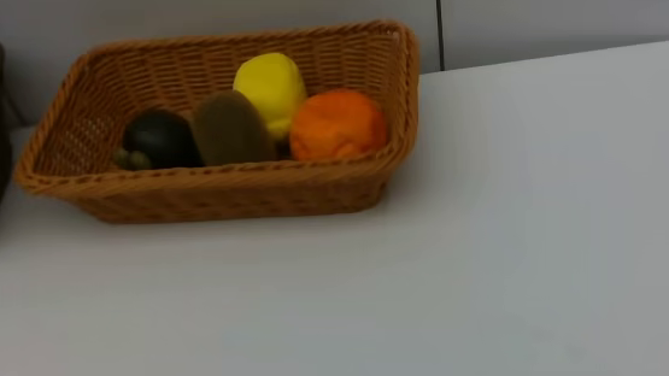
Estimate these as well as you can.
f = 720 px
Give an estimate of the distance between the orange seen at (340, 122) and the tan basket seen at (123, 78). No need to be exact. -> 243 millimeters
Say the depth of the tan basket seen at (123, 78). No need to be exact. -> 645 millimeters
Next: overall length of the tan basket seen at (123, 78). No need to be exact. -> 290 millimeters
